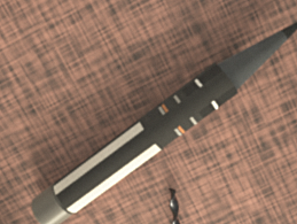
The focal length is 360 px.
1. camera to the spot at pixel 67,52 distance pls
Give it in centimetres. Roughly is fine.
Roughly 12 centimetres.
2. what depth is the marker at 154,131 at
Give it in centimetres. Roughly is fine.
Roughly 12 centimetres.
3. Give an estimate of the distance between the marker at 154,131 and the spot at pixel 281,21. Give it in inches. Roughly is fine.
Roughly 2 inches.
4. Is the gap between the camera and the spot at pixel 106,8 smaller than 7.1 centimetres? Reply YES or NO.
NO.
